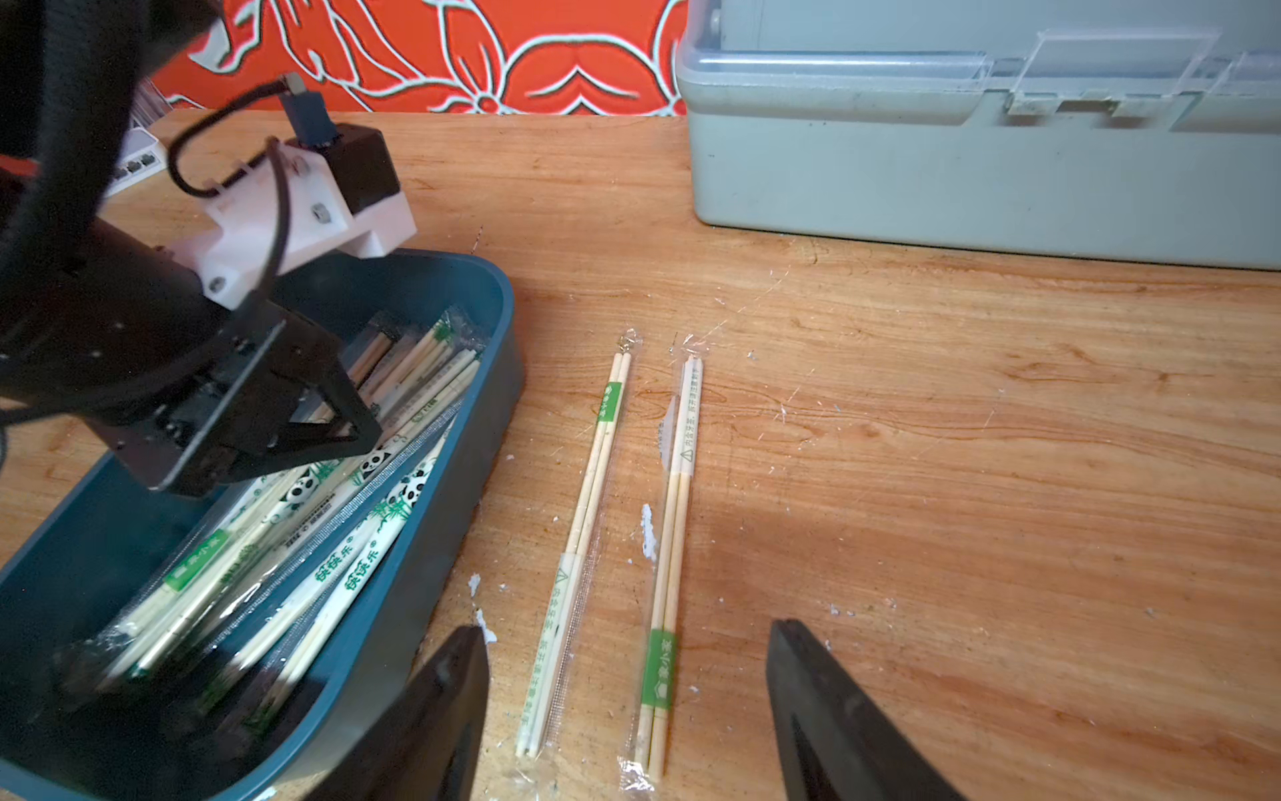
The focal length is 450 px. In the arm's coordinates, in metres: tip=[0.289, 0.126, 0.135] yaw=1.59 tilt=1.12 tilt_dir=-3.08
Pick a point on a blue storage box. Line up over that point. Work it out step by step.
Blue storage box: pixel (100, 749)
Where the gripper would land: (653, 705)
Gap right in the image ≈ -0.216 m
Gap up in the image ≈ -0.017 m
Image right, in the arm's axes = (cos(yaw), sin(yaw)) = (cos(1.59), sin(1.59)) = (-0.019, 1.000)
Image up, in the arm's axes = (-sin(yaw), cos(yaw)) = (-1.000, -0.019)
Move = gap right · image right + gap up · image up = -0.216 · (-0.019, 1.000) + (-0.017) · (-1.000, -0.019) = (0.021, -0.216) m
Target = tip + move = (0.289, 0.126) + (0.021, -0.216) = (0.310, -0.090) m
Length of the move = √(0.021² + (-0.216)²) = 0.217 m
Lined up before moving (within 0.02 m)? 0.217 ≥ 0.02, so no
